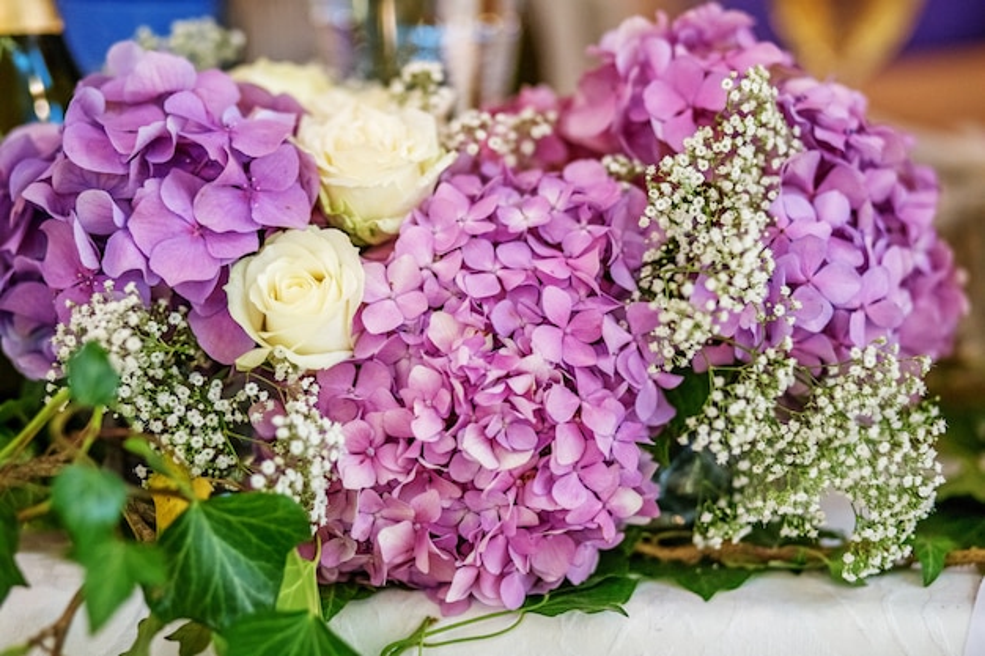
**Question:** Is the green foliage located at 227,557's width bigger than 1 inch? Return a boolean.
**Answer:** True

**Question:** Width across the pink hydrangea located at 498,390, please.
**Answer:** Approximately 5.4 inches.

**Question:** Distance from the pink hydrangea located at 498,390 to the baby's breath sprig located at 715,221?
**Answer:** Approximately 4.5 inches.

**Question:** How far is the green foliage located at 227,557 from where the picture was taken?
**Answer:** Approximately 22.0 inches.

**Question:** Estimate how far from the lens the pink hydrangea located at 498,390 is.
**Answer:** Approximately 24.2 inches.

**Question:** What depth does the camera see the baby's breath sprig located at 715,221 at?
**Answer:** Approximately 25.2 inches.

